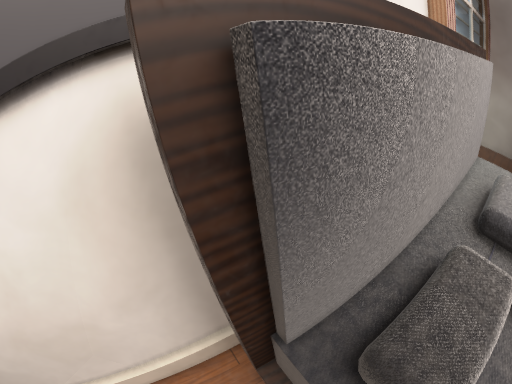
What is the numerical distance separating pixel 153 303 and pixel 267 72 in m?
0.80

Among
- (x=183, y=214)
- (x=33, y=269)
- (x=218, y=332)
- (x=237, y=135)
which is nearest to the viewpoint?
(x=237, y=135)

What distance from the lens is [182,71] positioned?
242 millimetres

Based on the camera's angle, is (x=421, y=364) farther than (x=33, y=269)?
No

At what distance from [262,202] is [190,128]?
138mm

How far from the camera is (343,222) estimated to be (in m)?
0.42

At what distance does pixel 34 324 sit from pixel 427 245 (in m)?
1.47

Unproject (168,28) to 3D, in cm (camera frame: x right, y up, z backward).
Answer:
(-9.6, 17.9, -21.0)

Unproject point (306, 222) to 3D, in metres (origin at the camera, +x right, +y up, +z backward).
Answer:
(0.076, -0.046, -0.357)

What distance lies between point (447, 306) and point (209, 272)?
1.900 ft

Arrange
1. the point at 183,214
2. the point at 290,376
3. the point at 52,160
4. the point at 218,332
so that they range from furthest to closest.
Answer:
the point at 218,332
the point at 290,376
the point at 52,160
the point at 183,214

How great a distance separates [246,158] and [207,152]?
0.06m

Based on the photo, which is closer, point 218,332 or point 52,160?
point 52,160

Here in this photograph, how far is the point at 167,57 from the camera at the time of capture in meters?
0.23

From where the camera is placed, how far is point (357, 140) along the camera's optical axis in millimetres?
341

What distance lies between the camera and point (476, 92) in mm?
702

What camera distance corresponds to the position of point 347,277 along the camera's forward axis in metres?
0.56

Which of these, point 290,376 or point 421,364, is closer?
point 421,364

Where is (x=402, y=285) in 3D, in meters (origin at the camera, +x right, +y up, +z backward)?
(0.479, -0.306, -0.649)

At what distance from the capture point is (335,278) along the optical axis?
1.693ft

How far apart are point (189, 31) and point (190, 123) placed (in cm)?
11.1

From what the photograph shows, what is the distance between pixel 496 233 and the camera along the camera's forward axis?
0.62 metres

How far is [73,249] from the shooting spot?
50.3cm
